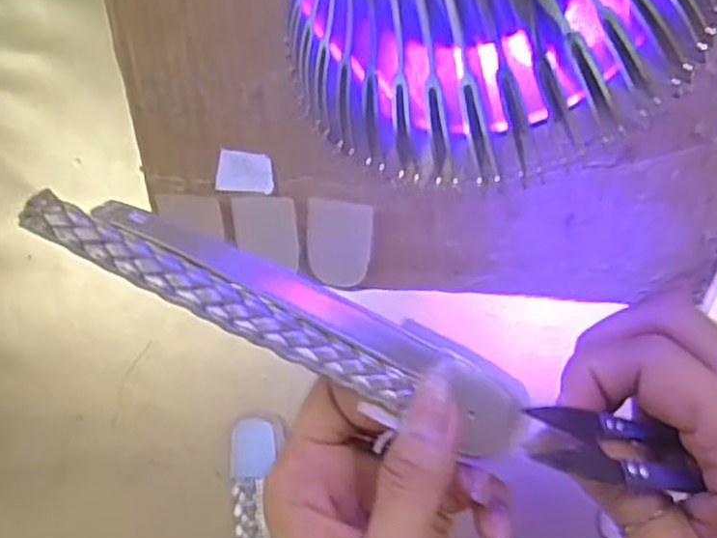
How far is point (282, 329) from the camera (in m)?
0.22
